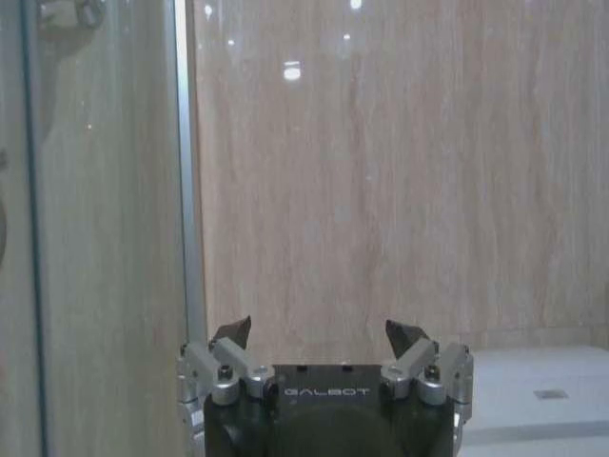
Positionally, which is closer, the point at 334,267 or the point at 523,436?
the point at 523,436

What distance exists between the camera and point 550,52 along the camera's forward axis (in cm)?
64.8

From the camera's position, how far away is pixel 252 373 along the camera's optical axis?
0.434 feet

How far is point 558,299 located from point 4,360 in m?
0.90

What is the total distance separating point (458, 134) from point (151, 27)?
641 millimetres

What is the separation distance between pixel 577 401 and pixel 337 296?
388 mm

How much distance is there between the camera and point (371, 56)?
648mm

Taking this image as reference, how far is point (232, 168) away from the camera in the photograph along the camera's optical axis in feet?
2.14

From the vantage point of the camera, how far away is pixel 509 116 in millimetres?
648

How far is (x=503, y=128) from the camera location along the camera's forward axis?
25.52 inches

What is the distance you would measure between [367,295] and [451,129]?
316mm

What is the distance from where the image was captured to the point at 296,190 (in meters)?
0.65

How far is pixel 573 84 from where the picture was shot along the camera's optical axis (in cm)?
64.9

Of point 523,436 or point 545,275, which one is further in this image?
point 545,275

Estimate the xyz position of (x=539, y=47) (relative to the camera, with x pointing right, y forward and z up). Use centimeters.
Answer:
(48.5, 64.8, 29.8)

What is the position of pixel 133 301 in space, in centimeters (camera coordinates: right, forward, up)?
(-31.9, 55.5, -9.0)

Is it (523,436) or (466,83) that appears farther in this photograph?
(466,83)

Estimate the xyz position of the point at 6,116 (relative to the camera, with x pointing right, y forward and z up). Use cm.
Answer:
(-30.5, 30.8, 8.9)

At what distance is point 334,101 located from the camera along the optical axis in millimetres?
649

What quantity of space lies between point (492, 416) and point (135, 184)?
0.64 m

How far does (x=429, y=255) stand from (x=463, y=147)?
0.19 meters
